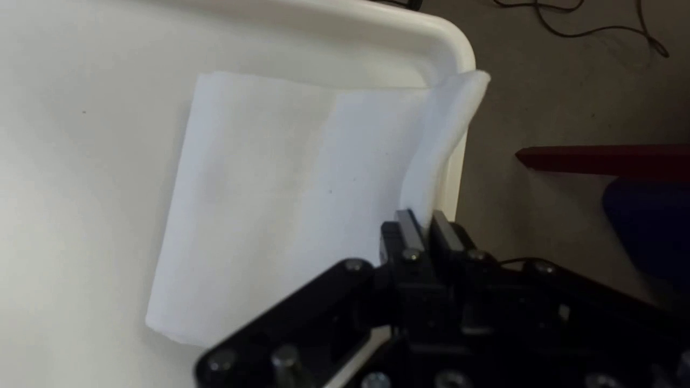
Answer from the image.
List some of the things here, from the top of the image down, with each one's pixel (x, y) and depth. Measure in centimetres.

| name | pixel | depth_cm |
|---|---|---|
| red object | [670, 162] | 69.5 |
| dark blue object | [651, 220] | 100.9 |

